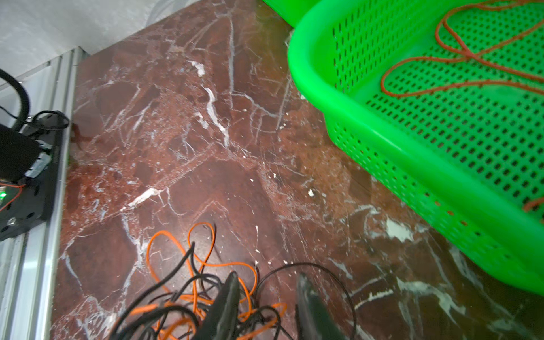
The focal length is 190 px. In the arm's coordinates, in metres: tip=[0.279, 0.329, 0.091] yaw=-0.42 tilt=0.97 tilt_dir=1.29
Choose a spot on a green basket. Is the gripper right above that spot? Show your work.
Green basket: pixel (452, 146)
Where the gripper would land: (282, 281)
Offset right in the picture ≈ 0.164 m
Offset up in the picture ≈ 0.101 m
Picture right, in the arm's axes = (cos(yaw), sin(yaw)) = (cos(-0.42), sin(-0.42)) = (0.913, -0.408)
Picture up, in the arm's axes = (-sin(yaw), cos(yaw)) = (0.408, 0.913)
Move = offset right × picture right + offset up × picture up = 0.164 × (0.913, -0.408) + 0.101 × (0.408, 0.913) = (0.191, 0.025) m
Target = tip + move = (0.279, 0.329) + (0.191, 0.025) = (0.470, 0.354) m
Length of the move = √(0.191² + 0.025²) = 0.193 m
Lined up (within 0.02 m)? 0.193 ≥ 0.02, so no
